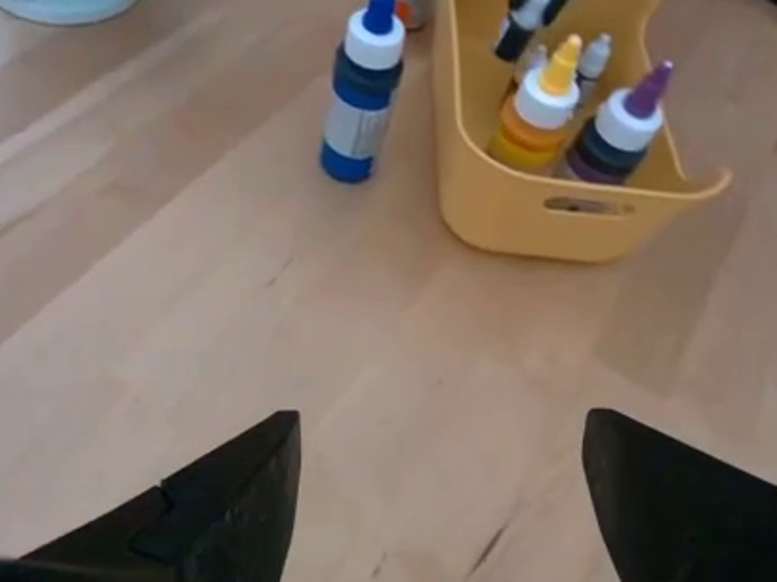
In the pointing direction, the distance still to close between the jaws and the orange-yellow bottle is 0.211 m.
Compared with the fingertips, the orange-yellow bottle sits off to the side by 0.069 m to the right.
